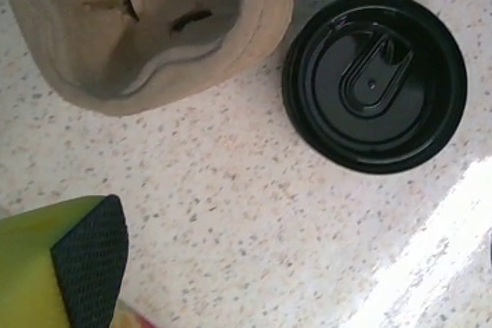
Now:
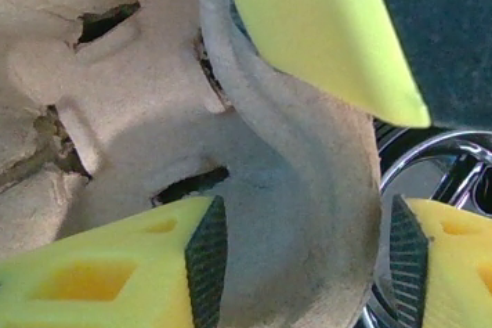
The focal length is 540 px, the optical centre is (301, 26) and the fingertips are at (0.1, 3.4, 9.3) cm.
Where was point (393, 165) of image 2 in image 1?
[323, 25]
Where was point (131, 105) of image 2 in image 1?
out of view
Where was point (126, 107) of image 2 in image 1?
out of view
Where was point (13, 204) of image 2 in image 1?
[99, 17]
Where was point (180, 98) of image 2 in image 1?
out of view
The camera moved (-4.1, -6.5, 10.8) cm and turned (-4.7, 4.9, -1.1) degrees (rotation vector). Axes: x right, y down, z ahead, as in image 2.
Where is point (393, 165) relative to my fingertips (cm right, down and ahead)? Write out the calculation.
Match in image 1: (323, 25)
Lens distortion: small
Without the rotation = (323, 25) rotated by (4.7, -4.9, 1.1) degrees = (277, -19)
Disparity in y = -19 - 165 = -184 px
Pixels from centre = -19 - 26 = -45 px
Depth = (focal length * move down - pixels from centre * move ahead) / disparity = (540 * (-6.5) - (-45) * 10.8) / (-184) = (-3510 - (-486)) / (-184) = -3024 / (-184) = 16.4 cm
Right of the camera = (x - centre x) * depth / focal length = (393 - 301) * 16.4 / 540 = 2.8 cm
Down from the camera = (y - centre y) * depth / focal length = (165 - 26) * 16.4 / 540 = 4.2 cm
Offset = (right, down, depth) - fingertips = (2.8, 4.2, 16.4) - (0.1, 3.4, 9.3) = (2.7, 0.8, 7.1) cm
Between the fingers? no
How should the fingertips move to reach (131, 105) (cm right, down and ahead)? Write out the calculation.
Match in image 1: out of view, so can't triangulate
Estimated depth: about 13.8 cm
Right of the camera = (x - centre x) * depth / focal length = (131 - 301) * 13.8 / 540 = -4.3 cm
Down from the camera = (y - centre y) * depth / focal length = (105 - 26) * 13.8 / 540 = 2.0 cm
Offset = (right, down, depth) - fingertips = (-4.3, 2.0, 13.8) - (0.1, 3.4, 9.3) = (-4.4, -1.4, 4.5) cm
Between the fingers? no
